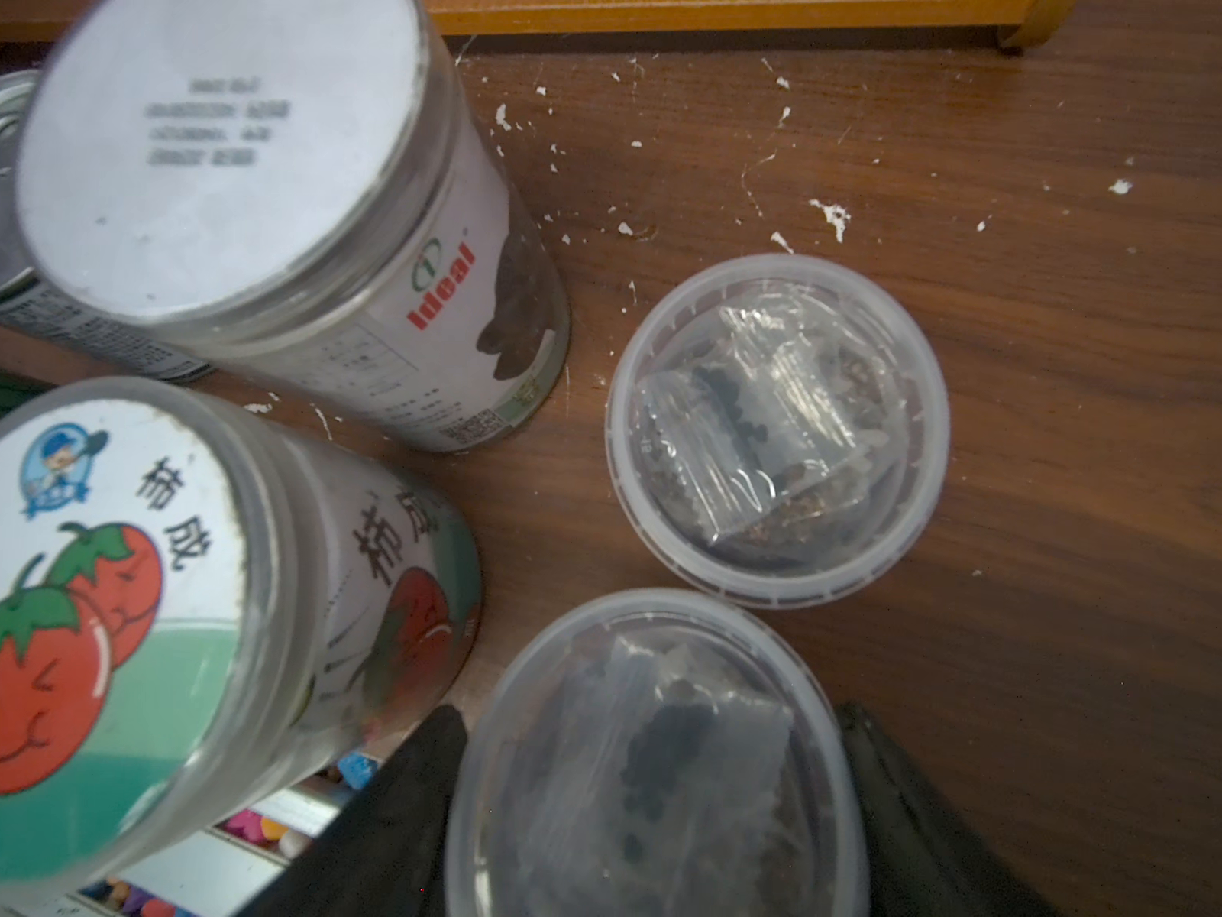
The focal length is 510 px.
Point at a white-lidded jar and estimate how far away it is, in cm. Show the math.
Position in the image: (197, 597)
Edge pixels: (36, 399), (239, 808)
Size in pixels = √((239 - 36)² + (808 - 399)²) = 457 px
Physical size ≈ 8.3 cm
Depth = focal length × physical size / size in pixels = 510 × 8.3 / 457 = 9.3 cm
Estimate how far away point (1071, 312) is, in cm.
16.5
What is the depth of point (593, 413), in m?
0.18
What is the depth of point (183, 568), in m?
0.09
